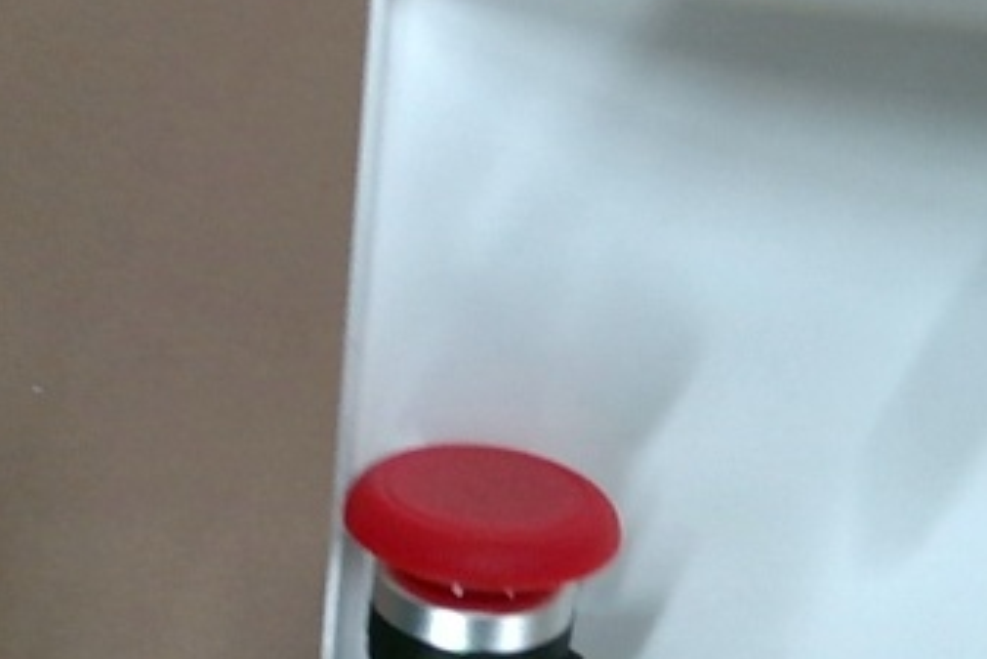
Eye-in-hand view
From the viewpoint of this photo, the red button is 6 inches away.
